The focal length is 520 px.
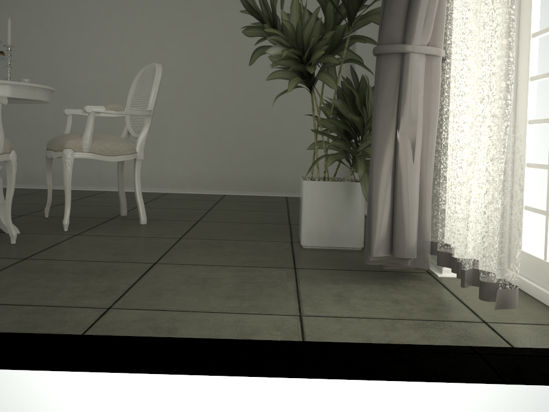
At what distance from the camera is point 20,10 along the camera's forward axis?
5.04 meters

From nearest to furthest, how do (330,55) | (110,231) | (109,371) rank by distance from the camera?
1. (109,371)
2. (330,55)
3. (110,231)

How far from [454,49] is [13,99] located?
2.28 m

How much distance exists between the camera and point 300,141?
5176mm

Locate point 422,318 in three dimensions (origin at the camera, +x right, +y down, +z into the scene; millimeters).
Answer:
(473, 358, 1702)

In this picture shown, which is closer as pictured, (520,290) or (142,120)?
(520,290)

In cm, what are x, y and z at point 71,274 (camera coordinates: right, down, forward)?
(-81, 27, 208)

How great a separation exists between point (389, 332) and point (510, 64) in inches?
34.6

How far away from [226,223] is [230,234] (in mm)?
383

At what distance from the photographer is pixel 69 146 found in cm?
294

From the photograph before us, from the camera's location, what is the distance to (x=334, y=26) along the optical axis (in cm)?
298

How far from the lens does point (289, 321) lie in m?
1.63

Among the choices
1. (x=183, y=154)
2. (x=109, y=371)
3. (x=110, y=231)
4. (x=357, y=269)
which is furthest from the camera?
(x=183, y=154)

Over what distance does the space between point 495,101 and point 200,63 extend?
399cm

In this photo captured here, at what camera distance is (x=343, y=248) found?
274 centimetres

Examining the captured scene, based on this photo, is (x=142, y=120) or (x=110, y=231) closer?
(x=110, y=231)

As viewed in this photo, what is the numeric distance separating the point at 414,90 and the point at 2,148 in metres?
1.91

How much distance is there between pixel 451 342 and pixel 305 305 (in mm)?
489

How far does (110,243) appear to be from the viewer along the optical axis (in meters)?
2.68

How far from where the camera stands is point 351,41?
9.39 ft

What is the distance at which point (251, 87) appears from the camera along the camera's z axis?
201 inches

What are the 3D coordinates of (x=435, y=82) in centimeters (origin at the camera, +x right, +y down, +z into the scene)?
(64, -49, 204)

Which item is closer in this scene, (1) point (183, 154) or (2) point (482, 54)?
(2) point (482, 54)
